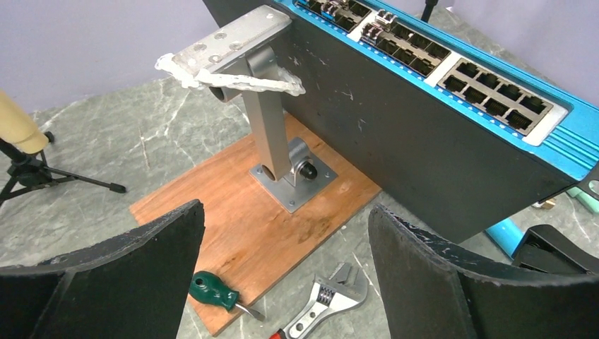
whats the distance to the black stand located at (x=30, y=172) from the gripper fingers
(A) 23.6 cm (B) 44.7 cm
B
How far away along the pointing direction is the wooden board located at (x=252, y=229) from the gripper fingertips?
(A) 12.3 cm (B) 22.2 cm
A
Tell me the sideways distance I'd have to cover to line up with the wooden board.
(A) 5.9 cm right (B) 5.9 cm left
B
